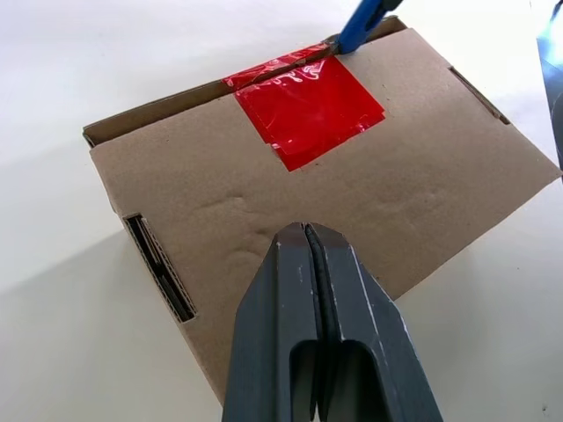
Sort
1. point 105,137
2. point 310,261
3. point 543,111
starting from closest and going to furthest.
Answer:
point 310,261
point 105,137
point 543,111

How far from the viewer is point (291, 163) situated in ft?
0.381

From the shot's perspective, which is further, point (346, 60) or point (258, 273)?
point (346, 60)

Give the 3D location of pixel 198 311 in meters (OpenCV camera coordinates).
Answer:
(-0.022, 0.027, 0.092)

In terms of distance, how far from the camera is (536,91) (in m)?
0.234

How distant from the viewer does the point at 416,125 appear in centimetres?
13.2

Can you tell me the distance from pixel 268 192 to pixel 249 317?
0.052m

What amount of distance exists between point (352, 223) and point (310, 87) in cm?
5.7

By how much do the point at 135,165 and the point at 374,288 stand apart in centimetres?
8.2

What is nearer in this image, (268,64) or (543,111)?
(268,64)

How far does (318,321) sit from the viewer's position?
0.061 meters

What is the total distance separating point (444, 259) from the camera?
0.109 m

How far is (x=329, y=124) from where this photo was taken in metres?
0.125

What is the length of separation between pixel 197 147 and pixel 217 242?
34 mm

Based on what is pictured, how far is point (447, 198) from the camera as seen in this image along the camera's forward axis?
4.70 inches

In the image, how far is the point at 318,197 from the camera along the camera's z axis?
11.2 centimetres

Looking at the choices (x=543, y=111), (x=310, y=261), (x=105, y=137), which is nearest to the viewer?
(x=310, y=261)

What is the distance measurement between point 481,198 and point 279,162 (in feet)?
0.239

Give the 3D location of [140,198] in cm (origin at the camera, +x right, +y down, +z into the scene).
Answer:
(-4.2, -0.4, 10.4)

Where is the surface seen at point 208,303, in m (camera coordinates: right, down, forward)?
(-0.019, 0.025, 0.093)

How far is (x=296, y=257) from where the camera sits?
0.082m

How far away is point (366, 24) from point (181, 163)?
0.094 metres
